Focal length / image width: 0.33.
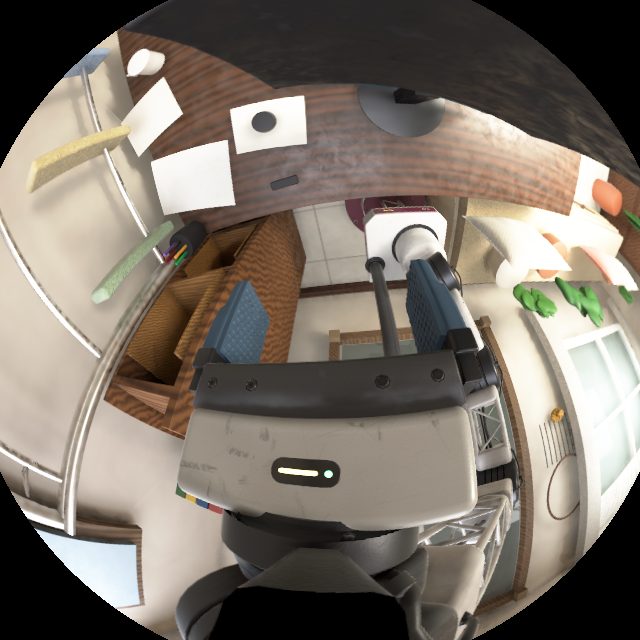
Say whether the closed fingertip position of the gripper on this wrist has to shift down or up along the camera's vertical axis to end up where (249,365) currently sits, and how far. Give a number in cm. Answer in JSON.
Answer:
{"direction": "down", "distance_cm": 3.4}

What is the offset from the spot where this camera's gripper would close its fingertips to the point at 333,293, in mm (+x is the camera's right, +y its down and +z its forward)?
(111, -215, 1725)

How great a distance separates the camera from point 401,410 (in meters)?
0.05

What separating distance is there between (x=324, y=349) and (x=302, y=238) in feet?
2.79

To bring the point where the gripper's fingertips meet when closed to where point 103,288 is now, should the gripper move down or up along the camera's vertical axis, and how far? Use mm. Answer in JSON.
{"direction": "up", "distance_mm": 60}

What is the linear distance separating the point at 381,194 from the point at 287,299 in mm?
738

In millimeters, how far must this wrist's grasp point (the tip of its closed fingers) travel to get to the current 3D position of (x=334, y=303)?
1678

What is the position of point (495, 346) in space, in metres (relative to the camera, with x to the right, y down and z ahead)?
(1.167, 0.176, 1.075)

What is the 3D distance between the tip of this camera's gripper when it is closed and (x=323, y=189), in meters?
0.61

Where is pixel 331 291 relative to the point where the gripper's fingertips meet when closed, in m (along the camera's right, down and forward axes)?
(0.093, -0.230, 1.709)

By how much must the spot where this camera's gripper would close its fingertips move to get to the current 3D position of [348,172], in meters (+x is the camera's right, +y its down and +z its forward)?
(0.081, -0.435, 0.412)

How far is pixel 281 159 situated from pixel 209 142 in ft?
0.84

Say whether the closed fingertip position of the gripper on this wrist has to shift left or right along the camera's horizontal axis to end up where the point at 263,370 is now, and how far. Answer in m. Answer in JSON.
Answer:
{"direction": "left", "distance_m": 0.027}

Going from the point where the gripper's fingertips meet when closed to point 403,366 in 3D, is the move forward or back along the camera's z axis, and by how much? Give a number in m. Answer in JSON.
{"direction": "back", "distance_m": 0.068}

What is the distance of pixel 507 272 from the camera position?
2.593 ft

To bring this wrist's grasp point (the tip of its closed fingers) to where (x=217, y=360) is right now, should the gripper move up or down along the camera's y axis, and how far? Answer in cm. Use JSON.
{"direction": "down", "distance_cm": 3.6}

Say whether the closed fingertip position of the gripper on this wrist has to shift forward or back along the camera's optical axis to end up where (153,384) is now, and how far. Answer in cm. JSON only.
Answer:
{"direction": "forward", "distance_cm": 27.2}

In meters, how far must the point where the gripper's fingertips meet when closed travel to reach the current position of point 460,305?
0.56

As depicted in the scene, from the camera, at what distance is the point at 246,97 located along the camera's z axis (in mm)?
347

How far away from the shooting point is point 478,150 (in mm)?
393
